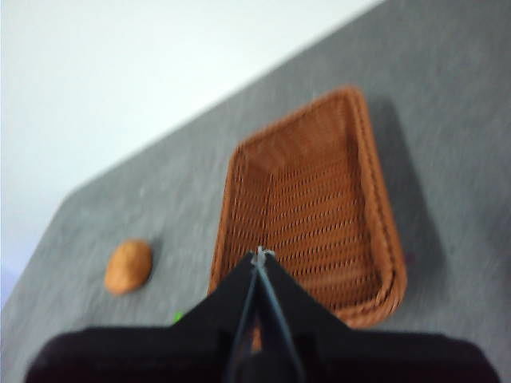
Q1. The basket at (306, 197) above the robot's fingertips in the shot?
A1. Yes.

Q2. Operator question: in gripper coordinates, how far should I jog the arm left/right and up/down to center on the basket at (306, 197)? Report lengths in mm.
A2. Move the gripper 54 millimetres to the right and 90 millimetres down.

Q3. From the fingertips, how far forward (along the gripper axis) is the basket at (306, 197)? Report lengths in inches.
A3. I'd say 11.0 inches.

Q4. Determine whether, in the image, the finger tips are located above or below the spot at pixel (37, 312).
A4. In the image, the finger tips are above the spot at pixel (37, 312).

